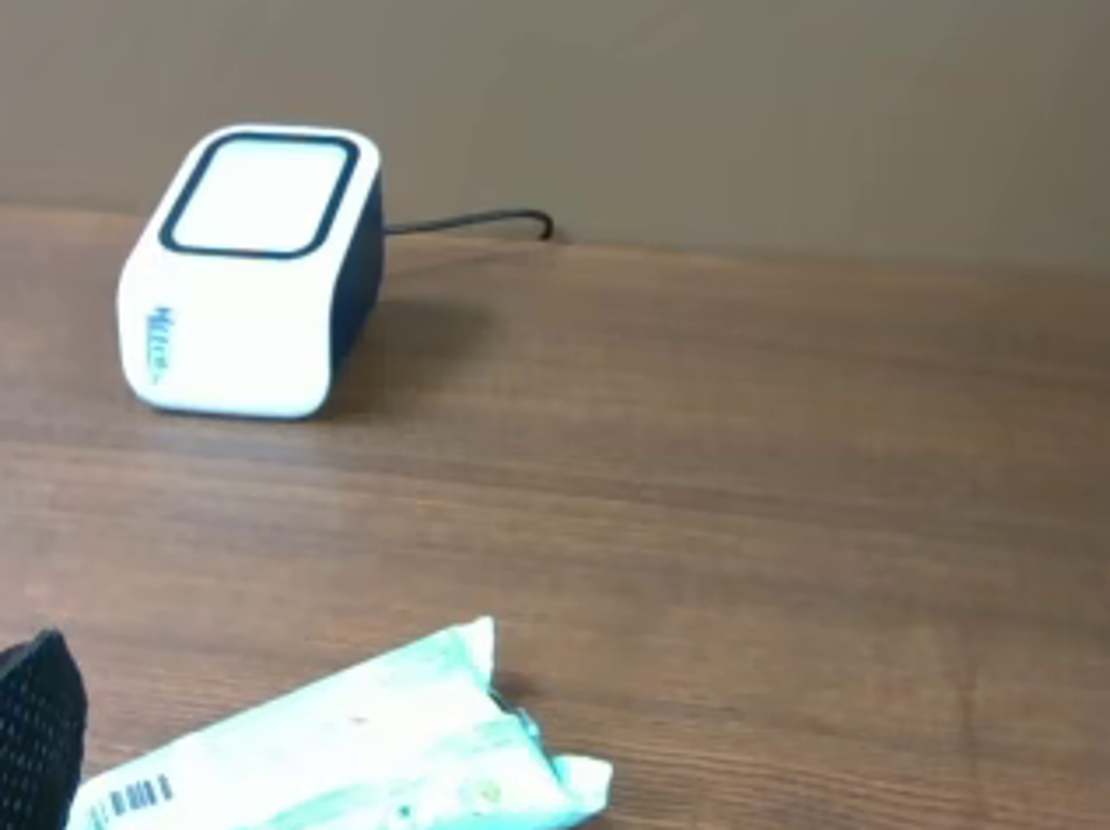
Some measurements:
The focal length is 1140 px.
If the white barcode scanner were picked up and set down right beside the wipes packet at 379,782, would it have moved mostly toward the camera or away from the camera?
Toward the camera.
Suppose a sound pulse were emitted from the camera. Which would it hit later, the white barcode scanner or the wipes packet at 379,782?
The white barcode scanner.
